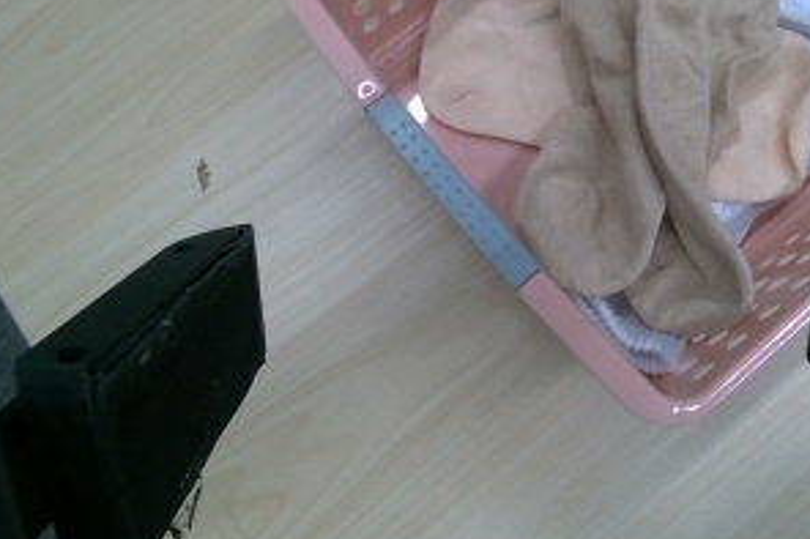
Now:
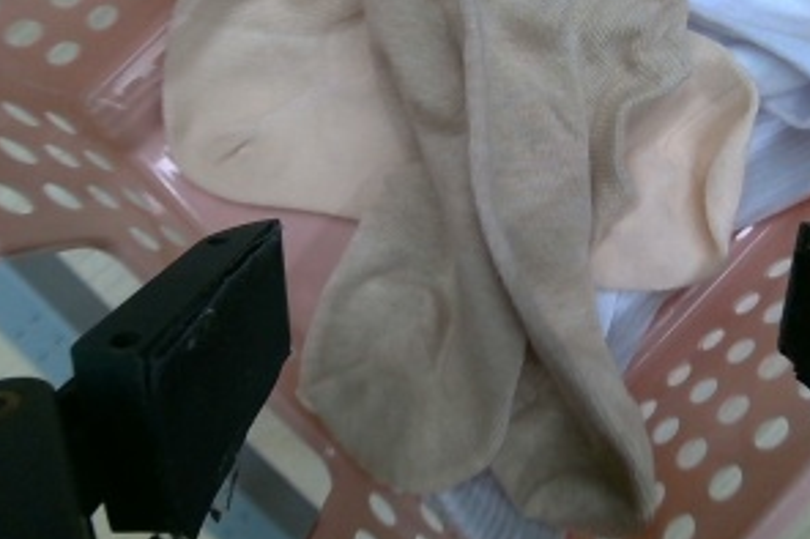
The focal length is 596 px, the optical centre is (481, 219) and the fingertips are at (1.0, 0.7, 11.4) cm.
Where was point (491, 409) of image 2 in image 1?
[637, 245]
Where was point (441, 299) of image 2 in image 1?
[600, 195]
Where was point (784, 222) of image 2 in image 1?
out of view
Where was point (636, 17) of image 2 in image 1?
[744, 8]
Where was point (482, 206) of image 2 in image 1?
[642, 111]
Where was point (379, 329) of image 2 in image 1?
[559, 206]
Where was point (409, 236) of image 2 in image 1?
[581, 149]
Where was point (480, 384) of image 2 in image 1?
[630, 231]
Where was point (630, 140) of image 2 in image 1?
[737, 92]
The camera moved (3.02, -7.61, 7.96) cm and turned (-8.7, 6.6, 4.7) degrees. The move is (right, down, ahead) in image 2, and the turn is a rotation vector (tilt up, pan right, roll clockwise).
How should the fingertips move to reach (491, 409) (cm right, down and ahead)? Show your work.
Same point in image 1: (637, 245)
Lens distortion: small
Without the rotation = (637, 245) rotated by (8.7, -6.6, -4.7) degrees = (564, 145)
Parallax in y = 145 - 409 = -264 px
Pixels from centre = 145 - 219 = -74 px
Depth = (focal length * move down - pixels from centre * move ahead) / parallax = (596 * (-7.61) - (-74) * 7.96) / (-264) = (-4535.56 - (-589.04)) / (-264) = -3946.52 / (-264) = 14.9 cm
Right of the camera = (x - centre x) * depth / focal length = (491 - 481) * 14.9 / 596 = 0.2 cm
Down from the camera = (y - centre y) * depth / focal length = (409 - 219) * 14.9 / 596 = 4.8 cm
From the fingertips = (right, down, depth) - fingertips = (0.2, 4.8, 14.9) - (1.0, 0.7, 11.4) = (-0.8, 4.1, 3.5) cm
If I closed now, would that point be between the fingertips? no
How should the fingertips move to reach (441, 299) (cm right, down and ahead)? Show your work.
Same point in image 1: (600, 195)
Lens distortion: small
Without the rotation = (600, 195) rotated by (8.7, -6.6, -4.7) degrees = (525, 97)
Parallax in y = 97 - 299 = -202 px
Pixels from centre = 97 - 219 = -122 px
Depth = (focal length * move down - pixels from centre * move ahead) / parallax = (596 * (-7.61) - (-122) * 7.96) / (-202) = (-4535.56 - (-971.12)) / (-202) = -3564.44 / (-202) = 17.6 cm
Right of the camera = (x - centre x) * depth / focal length = (441 - 481) * 17.6 / 596 = -1.2 cm
Down from the camera = (y - centre y) * depth / focal length = (299 - 219) * 17.6 / 596 = 2.4 cm
From the fingertips = (right, down, depth) - fingertips = (-1.2, 2.4, 17.6) - (1.0, 0.7, 11.4) = (-2.2, 1.7, 6.2) cm
If I closed now, would that point be between the fingertips? no
